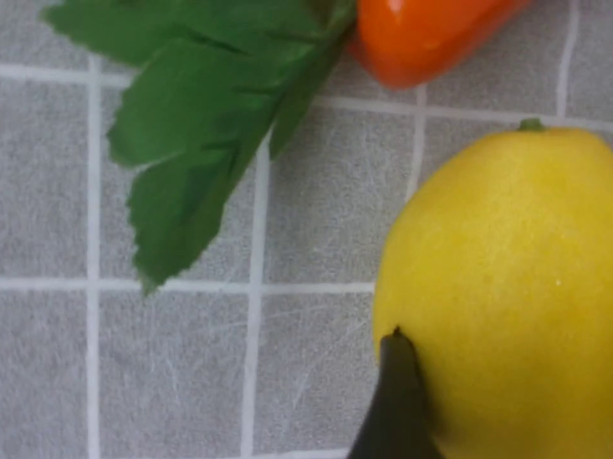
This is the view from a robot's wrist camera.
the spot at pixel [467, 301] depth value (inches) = 5
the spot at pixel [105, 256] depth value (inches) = 6
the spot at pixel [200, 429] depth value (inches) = 6
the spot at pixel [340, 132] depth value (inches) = 6
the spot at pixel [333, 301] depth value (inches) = 6
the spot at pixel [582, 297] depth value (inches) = 5
